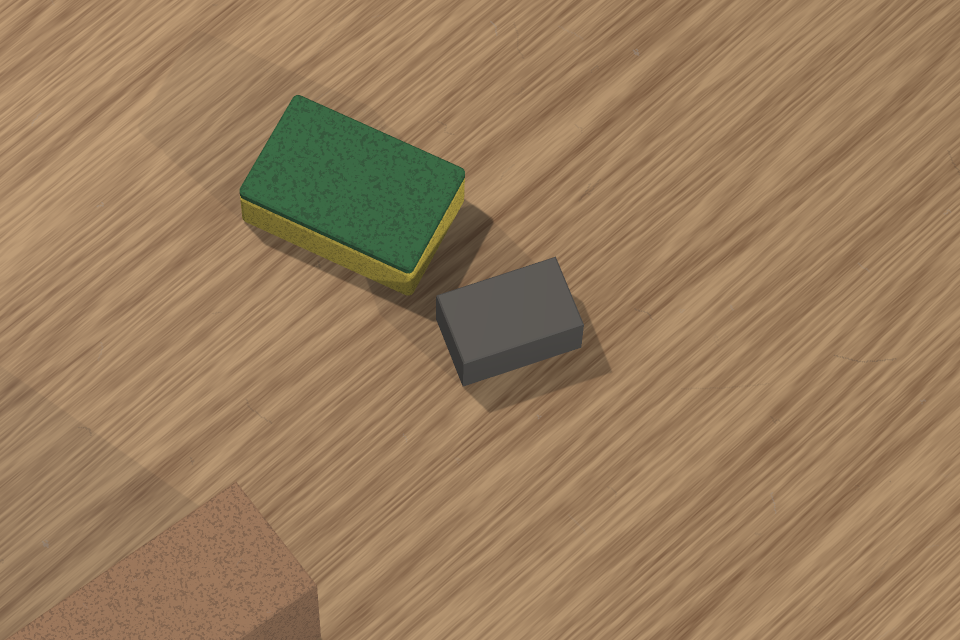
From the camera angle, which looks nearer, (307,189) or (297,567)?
(297,567)

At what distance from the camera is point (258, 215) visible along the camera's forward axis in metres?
1.534

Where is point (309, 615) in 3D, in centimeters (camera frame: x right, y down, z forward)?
(-7.4, 12.8, 143.1)

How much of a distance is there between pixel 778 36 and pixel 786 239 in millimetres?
109

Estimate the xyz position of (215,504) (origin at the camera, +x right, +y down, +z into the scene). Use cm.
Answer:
(-11.4, 7.9, 141.8)

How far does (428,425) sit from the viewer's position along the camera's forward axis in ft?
4.953

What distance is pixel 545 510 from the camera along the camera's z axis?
149.4 centimetres

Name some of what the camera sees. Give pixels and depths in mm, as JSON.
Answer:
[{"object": "sponge", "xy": [352, 194], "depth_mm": 1522}]

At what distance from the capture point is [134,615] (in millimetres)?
1397

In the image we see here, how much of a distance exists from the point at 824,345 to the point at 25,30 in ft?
1.350

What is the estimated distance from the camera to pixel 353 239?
1513mm

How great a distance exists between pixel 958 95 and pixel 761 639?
0.294m

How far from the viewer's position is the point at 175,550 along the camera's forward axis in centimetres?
140.9

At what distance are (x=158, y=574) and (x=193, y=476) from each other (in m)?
0.101

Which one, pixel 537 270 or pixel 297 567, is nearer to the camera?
pixel 297 567

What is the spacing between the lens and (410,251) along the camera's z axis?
1.511 meters

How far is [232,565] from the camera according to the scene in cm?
140.7
